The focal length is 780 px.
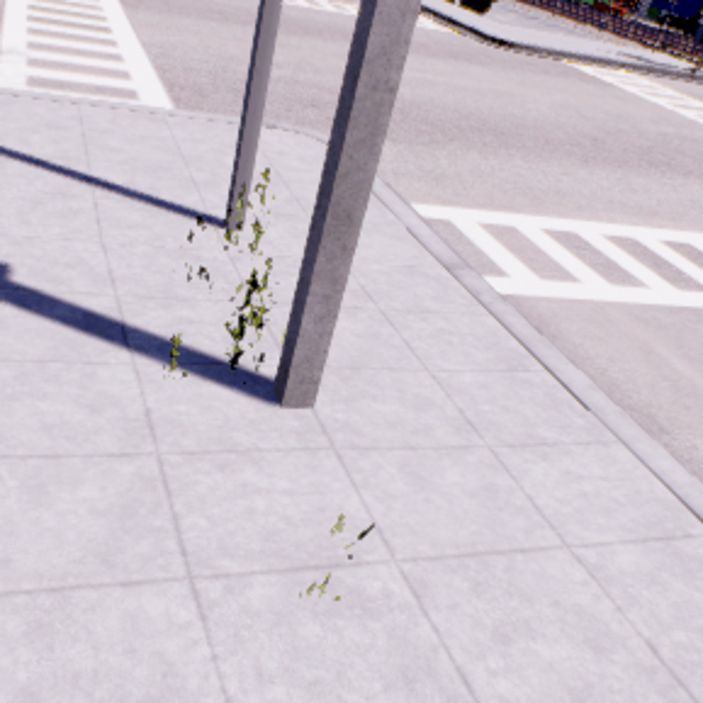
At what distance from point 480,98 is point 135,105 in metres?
11.0

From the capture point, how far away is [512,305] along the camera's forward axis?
29.7 feet

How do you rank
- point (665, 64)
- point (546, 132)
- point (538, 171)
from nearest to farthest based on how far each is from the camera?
1. point (538, 171)
2. point (546, 132)
3. point (665, 64)

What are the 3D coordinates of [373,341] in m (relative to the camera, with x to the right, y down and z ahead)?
(0.16, -0.05, 7.03)

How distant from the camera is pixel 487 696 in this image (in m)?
3.87

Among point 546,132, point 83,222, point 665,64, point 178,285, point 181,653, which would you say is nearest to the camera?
point 181,653

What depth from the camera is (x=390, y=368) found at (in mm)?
6671

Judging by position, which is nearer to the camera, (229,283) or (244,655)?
(244,655)

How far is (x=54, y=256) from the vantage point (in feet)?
23.0

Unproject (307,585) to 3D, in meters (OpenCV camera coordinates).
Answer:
(-0.25, 1.31, 4.21)

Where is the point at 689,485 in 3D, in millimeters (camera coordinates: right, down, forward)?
(2495, 1043, 6138)

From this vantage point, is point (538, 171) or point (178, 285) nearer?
point (178, 285)

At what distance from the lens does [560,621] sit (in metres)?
4.49

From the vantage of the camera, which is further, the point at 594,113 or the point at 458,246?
the point at 594,113

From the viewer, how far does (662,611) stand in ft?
15.8

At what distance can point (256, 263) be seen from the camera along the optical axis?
793cm

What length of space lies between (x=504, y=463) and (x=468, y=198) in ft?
24.9

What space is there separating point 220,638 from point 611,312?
731 centimetres

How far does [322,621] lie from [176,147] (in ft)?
27.1

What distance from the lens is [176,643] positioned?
363 centimetres

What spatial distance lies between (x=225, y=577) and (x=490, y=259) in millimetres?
7232

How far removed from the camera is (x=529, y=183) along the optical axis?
14.3 metres

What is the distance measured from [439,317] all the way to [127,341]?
3.16 metres
